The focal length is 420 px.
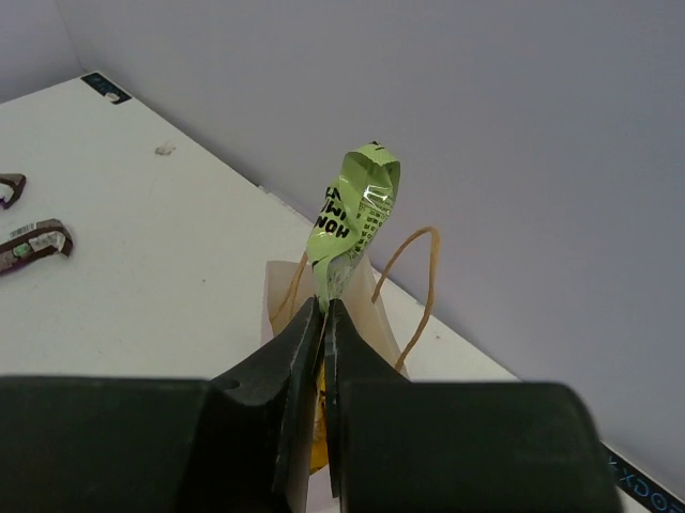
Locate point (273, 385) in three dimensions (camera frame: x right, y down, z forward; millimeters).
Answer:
(-12, 22, 74)

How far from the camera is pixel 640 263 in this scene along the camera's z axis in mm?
345

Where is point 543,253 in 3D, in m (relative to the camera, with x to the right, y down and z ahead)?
(0.193, -0.009, 0.401)

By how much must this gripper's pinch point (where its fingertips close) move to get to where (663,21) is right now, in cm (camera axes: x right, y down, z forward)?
(20.2, -16.4, 10.5)

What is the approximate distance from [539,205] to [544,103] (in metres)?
0.092

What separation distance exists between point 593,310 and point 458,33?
28.1 cm

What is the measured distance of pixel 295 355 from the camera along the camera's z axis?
93mm

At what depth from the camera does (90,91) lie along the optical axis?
0.739 metres

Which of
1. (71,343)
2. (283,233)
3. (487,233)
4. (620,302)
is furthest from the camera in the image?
(283,233)

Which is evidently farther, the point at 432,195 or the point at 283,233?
the point at 283,233

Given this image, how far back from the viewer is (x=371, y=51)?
0.396m

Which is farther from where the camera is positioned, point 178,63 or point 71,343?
point 178,63

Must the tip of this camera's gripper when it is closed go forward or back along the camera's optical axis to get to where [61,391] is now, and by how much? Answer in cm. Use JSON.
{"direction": "back", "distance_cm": 11.6}

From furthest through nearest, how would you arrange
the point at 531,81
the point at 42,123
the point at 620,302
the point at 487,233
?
the point at 42,123, the point at 487,233, the point at 620,302, the point at 531,81

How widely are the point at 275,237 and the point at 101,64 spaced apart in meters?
0.501

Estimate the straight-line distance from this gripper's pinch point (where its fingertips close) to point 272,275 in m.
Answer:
0.163

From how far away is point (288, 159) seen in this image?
1.894 feet

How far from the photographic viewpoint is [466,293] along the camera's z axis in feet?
1.627

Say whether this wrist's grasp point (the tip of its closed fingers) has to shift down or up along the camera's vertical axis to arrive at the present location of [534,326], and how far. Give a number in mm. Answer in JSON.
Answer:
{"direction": "down", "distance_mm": 53}

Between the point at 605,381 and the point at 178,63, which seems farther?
the point at 178,63

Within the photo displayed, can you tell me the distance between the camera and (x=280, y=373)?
8.2 cm

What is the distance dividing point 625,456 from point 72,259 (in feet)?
2.306

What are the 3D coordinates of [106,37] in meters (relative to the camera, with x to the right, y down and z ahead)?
(-0.394, -0.375, 0.689)

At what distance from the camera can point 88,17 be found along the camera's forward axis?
0.685 m

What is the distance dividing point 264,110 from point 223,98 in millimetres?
87

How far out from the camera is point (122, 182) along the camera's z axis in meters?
0.618

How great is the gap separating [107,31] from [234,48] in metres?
0.318
